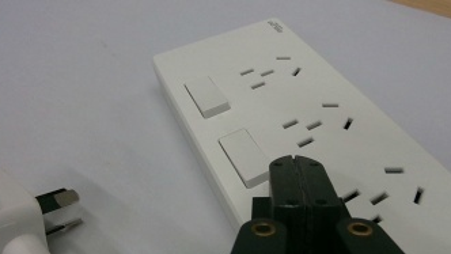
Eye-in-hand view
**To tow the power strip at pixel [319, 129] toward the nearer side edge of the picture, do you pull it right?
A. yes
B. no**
A

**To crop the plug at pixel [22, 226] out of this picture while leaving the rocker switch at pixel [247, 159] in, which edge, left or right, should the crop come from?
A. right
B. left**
B

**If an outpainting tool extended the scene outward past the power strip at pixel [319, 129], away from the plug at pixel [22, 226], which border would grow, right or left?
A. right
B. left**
A

